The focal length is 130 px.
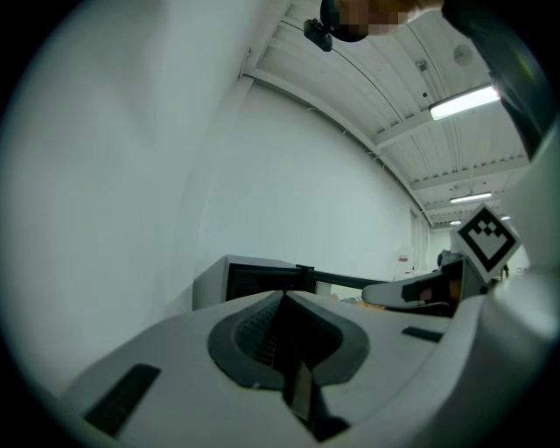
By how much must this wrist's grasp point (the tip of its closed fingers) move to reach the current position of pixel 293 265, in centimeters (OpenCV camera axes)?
(5.8, 15.5, 54.0)

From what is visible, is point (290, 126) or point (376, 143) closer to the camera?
point (290, 126)

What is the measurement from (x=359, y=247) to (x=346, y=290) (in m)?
1.127

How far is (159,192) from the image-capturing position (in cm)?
43.5

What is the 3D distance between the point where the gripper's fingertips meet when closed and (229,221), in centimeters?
77.6

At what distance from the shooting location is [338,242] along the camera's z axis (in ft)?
4.050

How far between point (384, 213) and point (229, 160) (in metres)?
2.245

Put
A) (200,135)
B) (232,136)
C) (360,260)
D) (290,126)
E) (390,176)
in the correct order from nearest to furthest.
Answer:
1. (200,135)
2. (232,136)
3. (290,126)
4. (360,260)
5. (390,176)

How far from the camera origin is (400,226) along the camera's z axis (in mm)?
2087

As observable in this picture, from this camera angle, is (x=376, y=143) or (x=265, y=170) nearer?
(x=265, y=170)

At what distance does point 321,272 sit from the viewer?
54.8 cm

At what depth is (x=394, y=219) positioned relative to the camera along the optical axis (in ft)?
6.428

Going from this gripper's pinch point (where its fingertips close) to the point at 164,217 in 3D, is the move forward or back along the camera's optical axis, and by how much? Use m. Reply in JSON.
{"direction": "forward", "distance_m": 0.397}

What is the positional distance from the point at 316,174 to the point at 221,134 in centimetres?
87.3

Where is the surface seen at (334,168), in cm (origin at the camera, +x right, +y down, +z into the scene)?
(59.3, -61.5, 132.4)

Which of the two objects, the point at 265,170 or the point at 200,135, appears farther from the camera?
the point at 265,170

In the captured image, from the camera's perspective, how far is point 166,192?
19.36 inches

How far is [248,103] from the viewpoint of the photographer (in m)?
0.948

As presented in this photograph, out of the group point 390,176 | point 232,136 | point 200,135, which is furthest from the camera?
point 390,176

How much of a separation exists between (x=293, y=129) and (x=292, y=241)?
1072 millimetres

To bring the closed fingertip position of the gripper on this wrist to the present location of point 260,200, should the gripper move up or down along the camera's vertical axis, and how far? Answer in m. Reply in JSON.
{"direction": "up", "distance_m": 0.220}

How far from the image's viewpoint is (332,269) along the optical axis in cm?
117.5

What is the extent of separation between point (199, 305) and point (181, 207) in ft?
1.906

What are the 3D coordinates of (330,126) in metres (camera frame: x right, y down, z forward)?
(0.641, -1.265, 1.413)

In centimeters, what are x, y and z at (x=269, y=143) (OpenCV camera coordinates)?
(-9.4, -66.9, 99.4)

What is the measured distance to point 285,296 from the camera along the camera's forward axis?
0.325 feet

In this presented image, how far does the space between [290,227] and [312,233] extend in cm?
22.8
